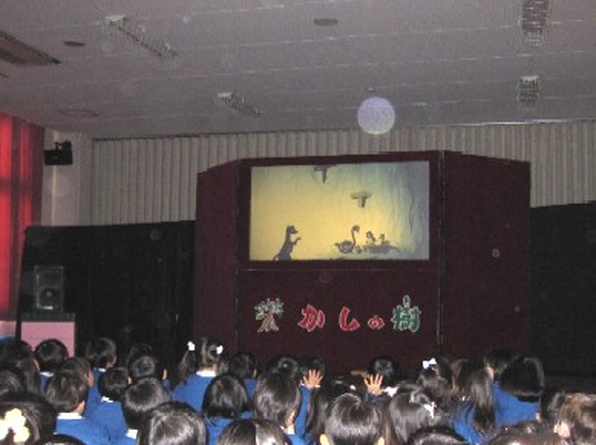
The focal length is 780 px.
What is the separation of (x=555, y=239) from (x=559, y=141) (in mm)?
1318

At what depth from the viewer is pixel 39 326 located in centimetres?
888

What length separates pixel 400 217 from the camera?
7227mm

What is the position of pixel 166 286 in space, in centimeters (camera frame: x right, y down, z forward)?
(-159, 78, 944)

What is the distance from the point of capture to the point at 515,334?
724 centimetres

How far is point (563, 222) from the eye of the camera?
368 inches

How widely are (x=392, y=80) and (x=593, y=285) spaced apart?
3478 mm

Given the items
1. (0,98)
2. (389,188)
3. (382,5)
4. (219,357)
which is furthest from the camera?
(0,98)

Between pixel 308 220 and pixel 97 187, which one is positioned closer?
pixel 308 220

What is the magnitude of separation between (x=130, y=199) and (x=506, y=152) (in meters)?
5.21

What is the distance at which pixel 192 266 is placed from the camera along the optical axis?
371 inches

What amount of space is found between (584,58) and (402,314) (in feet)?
9.43

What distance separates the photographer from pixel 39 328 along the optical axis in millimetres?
8881

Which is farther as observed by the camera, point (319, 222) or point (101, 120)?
point (101, 120)

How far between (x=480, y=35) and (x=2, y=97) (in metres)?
5.36

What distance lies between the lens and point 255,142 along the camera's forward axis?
10.7 metres

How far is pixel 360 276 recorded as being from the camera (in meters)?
7.24

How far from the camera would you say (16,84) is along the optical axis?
8415mm

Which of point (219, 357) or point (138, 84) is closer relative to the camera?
point (219, 357)

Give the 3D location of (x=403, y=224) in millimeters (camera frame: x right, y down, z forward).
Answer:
(973, 16, 7193)

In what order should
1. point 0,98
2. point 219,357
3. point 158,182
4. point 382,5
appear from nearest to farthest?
1. point 219,357
2. point 382,5
3. point 0,98
4. point 158,182

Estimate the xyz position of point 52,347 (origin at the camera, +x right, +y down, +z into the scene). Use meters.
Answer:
(-1.56, 0.80, 4.95)

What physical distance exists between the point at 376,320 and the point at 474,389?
366cm
